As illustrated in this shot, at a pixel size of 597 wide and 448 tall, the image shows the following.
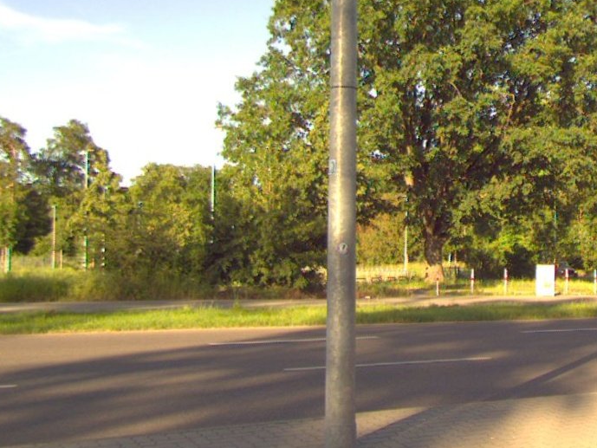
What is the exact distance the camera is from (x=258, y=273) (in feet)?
88.3

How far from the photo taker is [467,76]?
39.9 m

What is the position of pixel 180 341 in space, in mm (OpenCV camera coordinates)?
(-1701, 1668, 12967)

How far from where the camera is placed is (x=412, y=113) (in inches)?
2053

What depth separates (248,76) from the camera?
46.4m

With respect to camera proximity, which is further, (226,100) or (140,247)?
(226,100)

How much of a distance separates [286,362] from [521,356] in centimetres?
309

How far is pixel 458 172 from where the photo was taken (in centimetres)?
4656

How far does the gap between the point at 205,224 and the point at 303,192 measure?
12.6 ft

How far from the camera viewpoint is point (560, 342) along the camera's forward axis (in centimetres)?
1257

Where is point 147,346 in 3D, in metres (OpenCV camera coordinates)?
(-2.04, 1.63, 12.24)

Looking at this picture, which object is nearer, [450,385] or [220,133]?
[450,385]

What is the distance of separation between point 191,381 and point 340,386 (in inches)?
62.4

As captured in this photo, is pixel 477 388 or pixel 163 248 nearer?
pixel 477 388

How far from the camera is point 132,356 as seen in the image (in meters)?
11.2

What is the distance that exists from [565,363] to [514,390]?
2198 mm

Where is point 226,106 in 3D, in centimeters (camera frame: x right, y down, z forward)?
(-356, -583, 4512)

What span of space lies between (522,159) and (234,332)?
2889cm

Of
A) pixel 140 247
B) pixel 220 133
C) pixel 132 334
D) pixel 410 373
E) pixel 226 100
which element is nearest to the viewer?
pixel 410 373

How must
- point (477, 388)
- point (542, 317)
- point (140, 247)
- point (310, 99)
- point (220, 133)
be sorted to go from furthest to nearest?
1. point (220, 133)
2. point (310, 99)
3. point (140, 247)
4. point (542, 317)
5. point (477, 388)

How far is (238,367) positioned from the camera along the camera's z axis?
33.2 ft

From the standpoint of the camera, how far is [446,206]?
4256 centimetres

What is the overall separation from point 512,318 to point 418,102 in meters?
27.2
